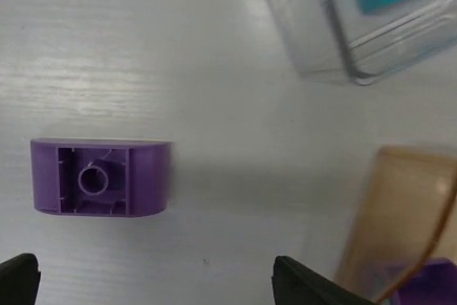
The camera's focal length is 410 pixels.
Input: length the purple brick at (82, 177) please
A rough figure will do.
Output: about 0.06 m
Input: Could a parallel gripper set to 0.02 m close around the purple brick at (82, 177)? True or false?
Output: false
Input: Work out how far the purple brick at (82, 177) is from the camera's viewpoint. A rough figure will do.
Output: about 0.17 m
